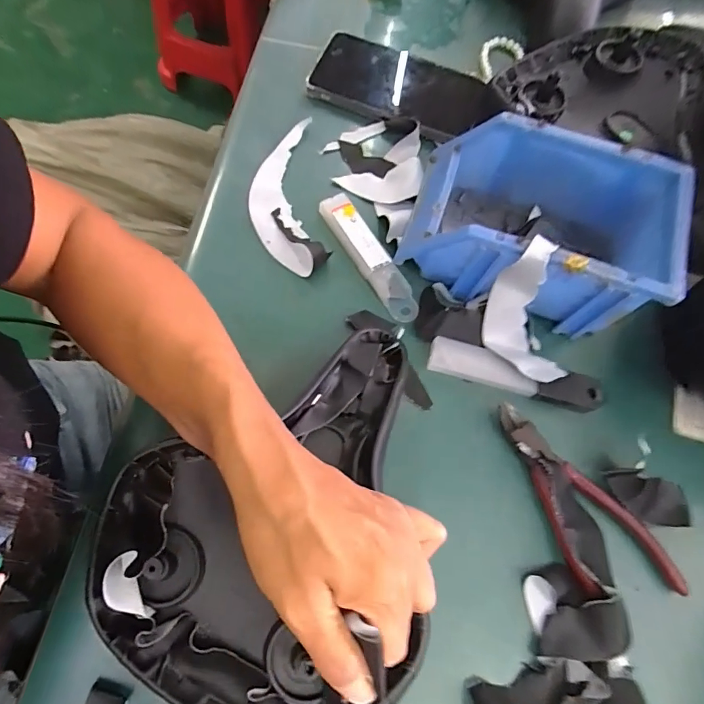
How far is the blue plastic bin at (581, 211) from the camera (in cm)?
34.5
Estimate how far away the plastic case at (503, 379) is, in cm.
33.6
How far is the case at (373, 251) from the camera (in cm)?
36.9
